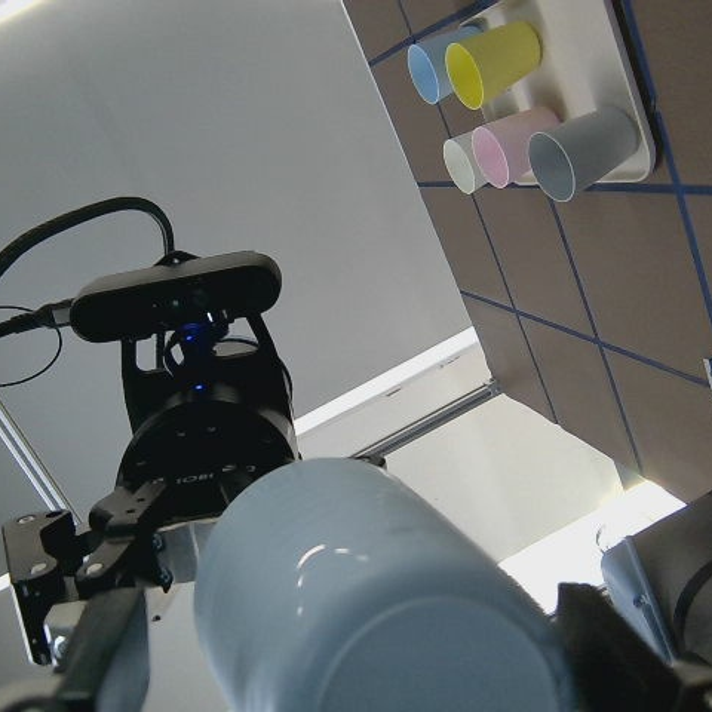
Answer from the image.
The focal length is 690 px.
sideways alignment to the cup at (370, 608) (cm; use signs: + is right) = 0.2
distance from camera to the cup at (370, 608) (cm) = 12.9
